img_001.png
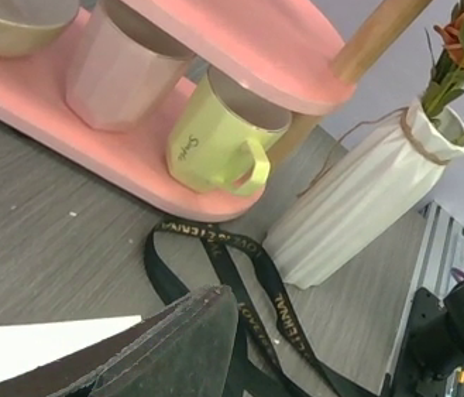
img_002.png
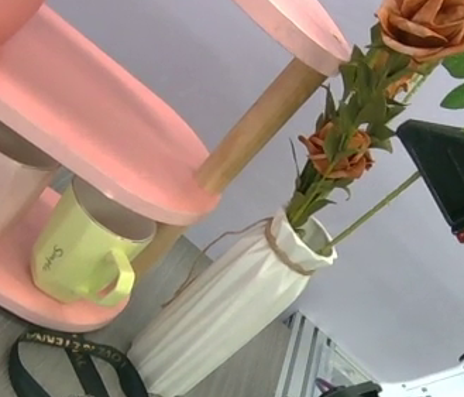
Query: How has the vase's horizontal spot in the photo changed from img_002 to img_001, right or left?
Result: Right.
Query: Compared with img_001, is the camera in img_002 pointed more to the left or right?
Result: Right.
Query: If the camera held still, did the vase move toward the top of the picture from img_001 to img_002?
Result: No.
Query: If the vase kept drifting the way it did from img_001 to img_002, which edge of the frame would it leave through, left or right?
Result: Left.
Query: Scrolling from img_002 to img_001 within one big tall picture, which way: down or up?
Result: Down.
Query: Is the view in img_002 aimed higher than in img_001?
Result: Yes.
